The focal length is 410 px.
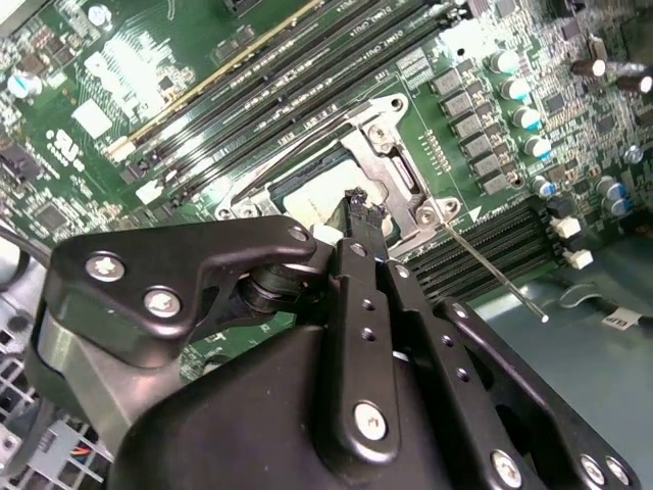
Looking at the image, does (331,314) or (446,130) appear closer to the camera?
(331,314)

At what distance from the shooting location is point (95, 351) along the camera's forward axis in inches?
2.67

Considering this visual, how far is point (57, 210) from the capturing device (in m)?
0.195

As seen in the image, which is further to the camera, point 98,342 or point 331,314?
point 331,314

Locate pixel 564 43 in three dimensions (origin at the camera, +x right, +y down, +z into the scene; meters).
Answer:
(0.097, -0.081, 0.162)

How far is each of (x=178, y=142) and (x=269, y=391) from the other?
13.9cm

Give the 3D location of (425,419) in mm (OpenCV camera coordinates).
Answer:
(20, 35, 80)

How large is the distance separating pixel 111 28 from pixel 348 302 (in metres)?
0.150

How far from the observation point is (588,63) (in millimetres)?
158

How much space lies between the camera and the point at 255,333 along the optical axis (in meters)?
0.231

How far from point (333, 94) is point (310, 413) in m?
0.136

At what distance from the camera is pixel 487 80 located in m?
0.169

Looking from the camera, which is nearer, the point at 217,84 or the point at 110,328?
the point at 110,328

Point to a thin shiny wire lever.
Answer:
(505,283)

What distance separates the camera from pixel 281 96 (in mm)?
169

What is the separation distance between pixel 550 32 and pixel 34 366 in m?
0.200

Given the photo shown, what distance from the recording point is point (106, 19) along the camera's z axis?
0.158 m

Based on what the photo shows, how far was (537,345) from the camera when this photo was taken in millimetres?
191
